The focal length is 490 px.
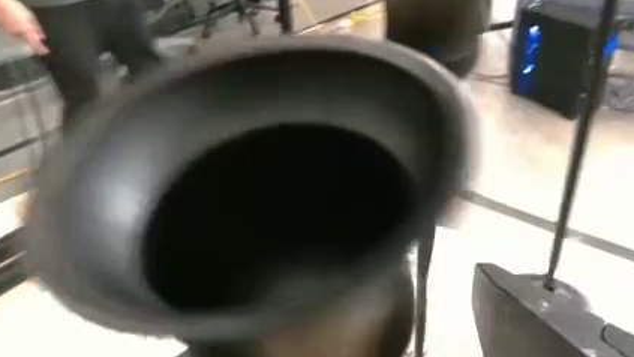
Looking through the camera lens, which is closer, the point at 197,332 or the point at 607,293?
the point at 197,332

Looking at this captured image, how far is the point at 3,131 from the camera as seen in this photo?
3031 mm

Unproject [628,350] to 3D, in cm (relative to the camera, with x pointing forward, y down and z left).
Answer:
(6.1, 2.3, -4.3)

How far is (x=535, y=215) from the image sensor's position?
1.870 m

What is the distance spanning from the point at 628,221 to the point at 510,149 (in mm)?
664

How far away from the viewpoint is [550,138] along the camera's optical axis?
2346 millimetres

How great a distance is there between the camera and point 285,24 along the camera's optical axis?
348.2cm

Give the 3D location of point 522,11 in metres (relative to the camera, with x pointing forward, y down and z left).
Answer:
(2.611, -0.924, -1.137)

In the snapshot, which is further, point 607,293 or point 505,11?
point 505,11

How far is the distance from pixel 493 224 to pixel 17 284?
1.647m

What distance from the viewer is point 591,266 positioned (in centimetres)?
160.9

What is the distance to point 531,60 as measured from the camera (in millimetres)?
2643

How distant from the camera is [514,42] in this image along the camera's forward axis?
8.964ft

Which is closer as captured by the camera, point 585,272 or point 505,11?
point 585,272

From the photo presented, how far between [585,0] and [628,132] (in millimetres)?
742

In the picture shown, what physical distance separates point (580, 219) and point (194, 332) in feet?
6.772

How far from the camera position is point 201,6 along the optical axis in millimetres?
4039
